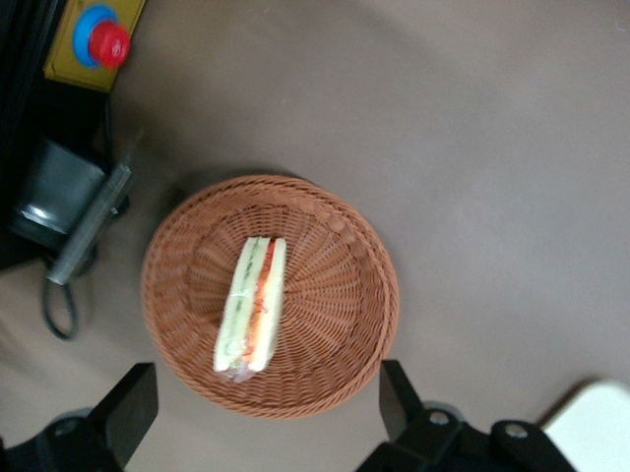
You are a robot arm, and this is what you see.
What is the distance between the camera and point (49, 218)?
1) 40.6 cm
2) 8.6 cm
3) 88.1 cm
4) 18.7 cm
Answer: 1)
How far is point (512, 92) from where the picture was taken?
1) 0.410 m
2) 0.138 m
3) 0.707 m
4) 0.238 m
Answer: 1)
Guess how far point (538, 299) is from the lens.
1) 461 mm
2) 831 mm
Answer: 1)
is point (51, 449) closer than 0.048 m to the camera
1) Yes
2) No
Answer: 2)
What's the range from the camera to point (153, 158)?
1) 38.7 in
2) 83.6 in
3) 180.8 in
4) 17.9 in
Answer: 4)
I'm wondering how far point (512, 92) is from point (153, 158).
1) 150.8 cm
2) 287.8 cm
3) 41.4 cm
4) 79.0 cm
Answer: 3)
